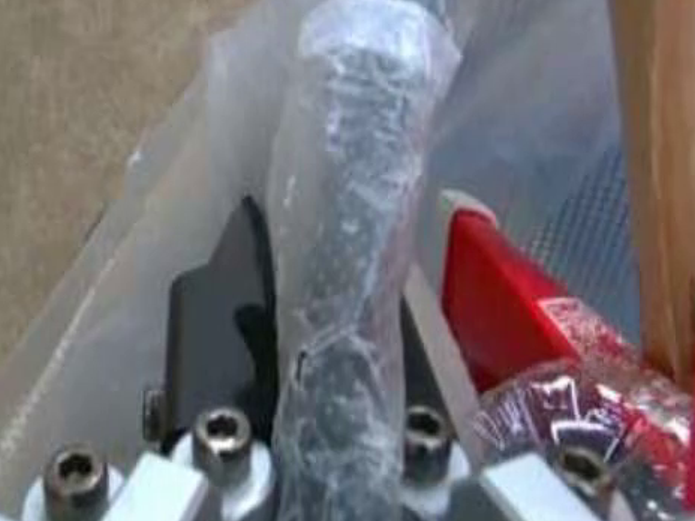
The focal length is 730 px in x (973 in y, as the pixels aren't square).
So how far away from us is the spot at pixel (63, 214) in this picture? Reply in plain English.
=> The depth is 570 millimetres.
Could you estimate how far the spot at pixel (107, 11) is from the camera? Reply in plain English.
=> Somewhere near 713 millimetres.
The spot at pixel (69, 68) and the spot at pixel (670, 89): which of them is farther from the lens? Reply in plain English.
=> I think the spot at pixel (69, 68).
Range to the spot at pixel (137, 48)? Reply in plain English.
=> Depth: 698 millimetres.
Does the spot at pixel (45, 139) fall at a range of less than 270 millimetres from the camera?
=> no
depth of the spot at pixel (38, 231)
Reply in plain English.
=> Roughly 553 millimetres.
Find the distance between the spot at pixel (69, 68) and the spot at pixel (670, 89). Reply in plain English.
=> About 627 millimetres apart.
